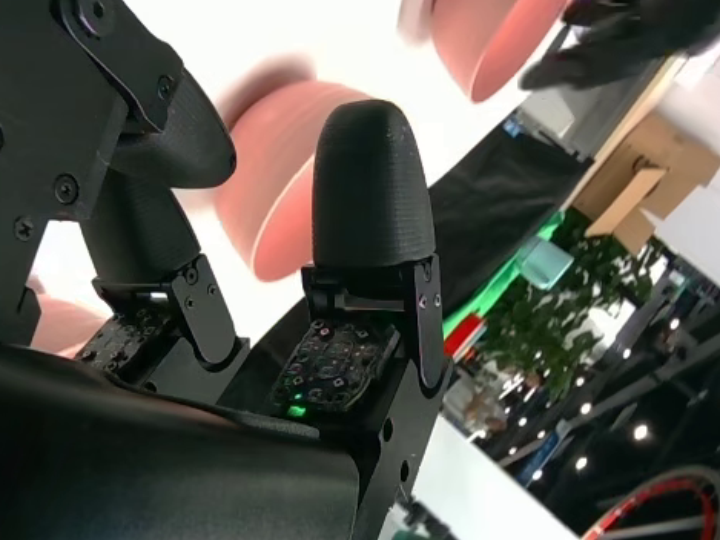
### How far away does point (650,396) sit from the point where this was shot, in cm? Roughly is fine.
It's roughly 531 cm from the lens.

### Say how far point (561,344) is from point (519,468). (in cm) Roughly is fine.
Close to 206 cm.

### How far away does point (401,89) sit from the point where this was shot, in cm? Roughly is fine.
Approximately 49 cm.

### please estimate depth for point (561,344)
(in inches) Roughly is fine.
167 in or so.

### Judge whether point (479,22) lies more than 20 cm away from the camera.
Yes.

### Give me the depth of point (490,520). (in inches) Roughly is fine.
Roughly 82 in.

